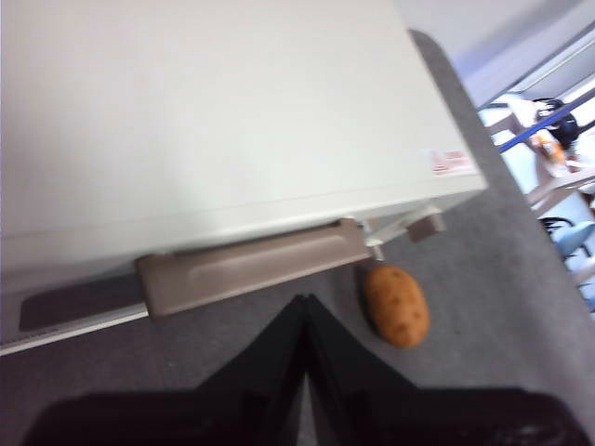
- jaw tip to the potato distance (inches): 13.6
- the bar handle left/right of gripper: left
